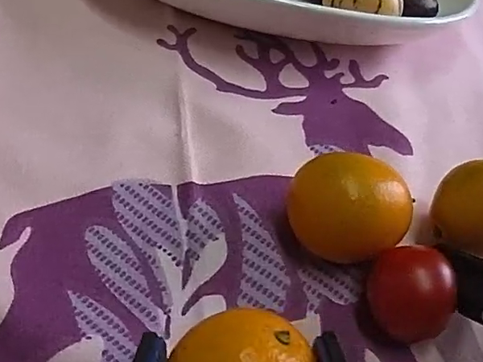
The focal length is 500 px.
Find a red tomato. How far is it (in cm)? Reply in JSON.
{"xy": [411, 289], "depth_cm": 13.9}
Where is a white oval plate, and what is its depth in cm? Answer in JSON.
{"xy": [286, 16], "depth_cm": 19.8}
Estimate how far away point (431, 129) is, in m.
0.216
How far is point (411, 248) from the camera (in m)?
0.146
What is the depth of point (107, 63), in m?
0.205
